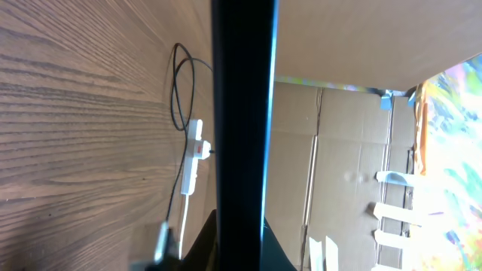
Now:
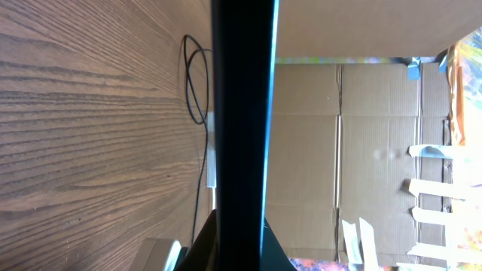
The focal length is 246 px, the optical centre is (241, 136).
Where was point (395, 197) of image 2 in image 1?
[360, 219]
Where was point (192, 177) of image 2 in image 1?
[167, 182]
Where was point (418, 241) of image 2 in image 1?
[377, 262]
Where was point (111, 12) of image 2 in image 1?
[108, 15]
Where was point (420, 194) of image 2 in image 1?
[383, 218]
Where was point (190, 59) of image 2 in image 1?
[179, 66]
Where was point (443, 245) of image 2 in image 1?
[400, 267]
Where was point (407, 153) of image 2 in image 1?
[375, 178]
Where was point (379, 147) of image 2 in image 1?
[350, 170]
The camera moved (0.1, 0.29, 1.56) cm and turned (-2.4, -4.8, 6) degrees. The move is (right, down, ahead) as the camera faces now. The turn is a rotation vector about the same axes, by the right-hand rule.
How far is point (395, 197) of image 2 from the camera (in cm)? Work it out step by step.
In image 1: (360, 219)
Lens distortion: small
Without the rotation = (360, 219) rotated by (2.4, 4.8, -6) degrees = (393, 197)
Parallax in x = 393 - 395 = -2 px, too small to triangulate
Depth by eye ~ 96.2 cm
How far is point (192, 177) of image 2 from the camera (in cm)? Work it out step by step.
In image 1: (167, 182)
Lens distortion: small
Without the rotation = (167, 182) rotated by (2.4, 4.8, -6) degrees = (194, 177)
Parallax in x = 194 - 192 = 2 px, too small to triangulate
Depth by eye ~ 53.8 cm
